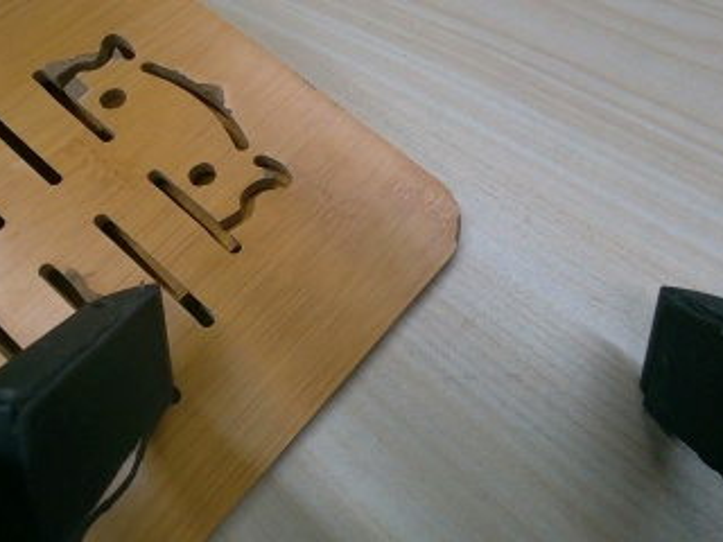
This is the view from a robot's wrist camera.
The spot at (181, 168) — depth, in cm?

11.1cm

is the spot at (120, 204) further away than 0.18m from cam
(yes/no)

no

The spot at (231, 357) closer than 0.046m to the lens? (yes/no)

no

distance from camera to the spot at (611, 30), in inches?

5.6in

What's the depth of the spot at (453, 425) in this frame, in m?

0.097m

